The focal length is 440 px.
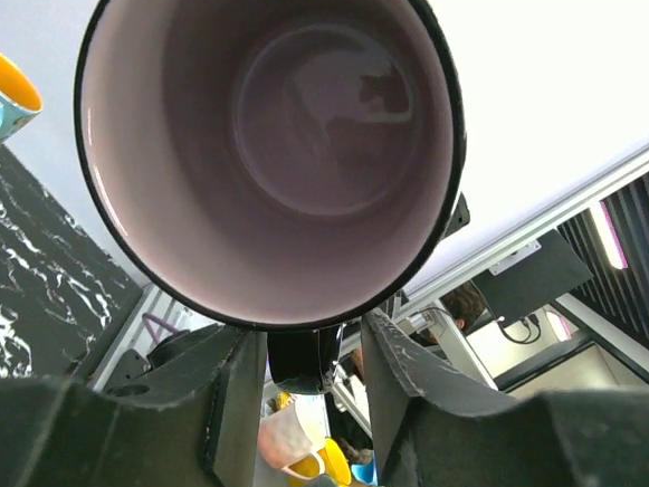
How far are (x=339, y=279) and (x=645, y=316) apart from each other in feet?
13.53

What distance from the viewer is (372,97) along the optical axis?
0.452 feet

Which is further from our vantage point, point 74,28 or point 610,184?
point 610,184

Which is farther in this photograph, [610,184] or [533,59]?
[610,184]

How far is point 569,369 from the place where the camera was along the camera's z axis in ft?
13.19

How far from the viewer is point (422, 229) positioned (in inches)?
3.99

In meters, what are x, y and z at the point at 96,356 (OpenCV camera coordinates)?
(-0.269, 0.134, 0.503)

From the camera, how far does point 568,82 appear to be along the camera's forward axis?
2.349 ft

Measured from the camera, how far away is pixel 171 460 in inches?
2.10

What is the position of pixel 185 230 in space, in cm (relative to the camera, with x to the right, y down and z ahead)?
(-3.9, -0.4, 12.3)

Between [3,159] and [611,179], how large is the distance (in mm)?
942

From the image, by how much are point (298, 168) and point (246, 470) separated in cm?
9.5

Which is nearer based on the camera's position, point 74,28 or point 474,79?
point 74,28

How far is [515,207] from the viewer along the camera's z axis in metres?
0.79

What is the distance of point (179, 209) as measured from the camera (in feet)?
0.41

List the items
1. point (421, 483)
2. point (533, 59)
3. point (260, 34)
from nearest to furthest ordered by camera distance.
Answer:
point (421, 483)
point (260, 34)
point (533, 59)

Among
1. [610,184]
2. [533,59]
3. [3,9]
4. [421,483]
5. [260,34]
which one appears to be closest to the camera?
[421,483]

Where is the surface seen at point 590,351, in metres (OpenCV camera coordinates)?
(2.482, 1.008, 4.018)

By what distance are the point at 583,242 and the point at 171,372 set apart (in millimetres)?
4379

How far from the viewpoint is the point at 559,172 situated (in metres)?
0.77

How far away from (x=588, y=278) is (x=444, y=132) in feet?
3.04

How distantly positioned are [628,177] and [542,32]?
0.987ft

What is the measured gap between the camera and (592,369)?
390.9cm
